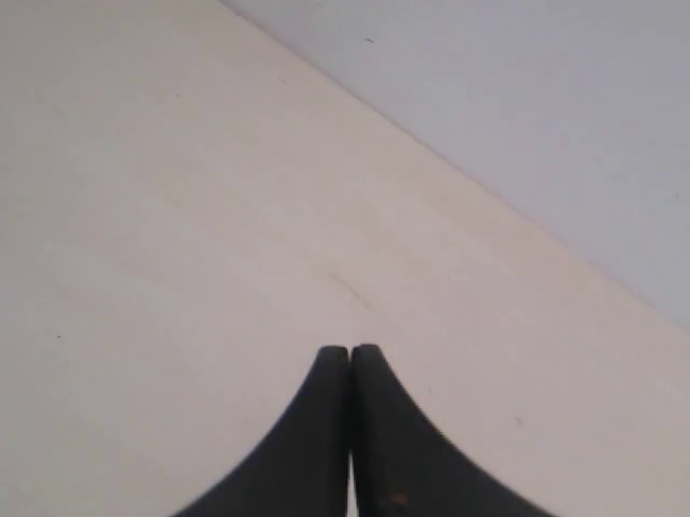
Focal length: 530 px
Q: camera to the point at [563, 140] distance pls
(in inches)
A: Close to 13.2 inches.
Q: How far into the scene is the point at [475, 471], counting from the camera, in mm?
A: Close to 71 millimeters.
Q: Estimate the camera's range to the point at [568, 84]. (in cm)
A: The depth is 31.0 centimeters.
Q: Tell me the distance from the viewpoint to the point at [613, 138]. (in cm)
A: It's roughly 31.9 centimeters from the lens.
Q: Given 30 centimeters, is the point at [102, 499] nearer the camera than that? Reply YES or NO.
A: YES.
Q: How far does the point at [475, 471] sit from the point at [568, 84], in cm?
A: That's roughly 29.1 centimeters.
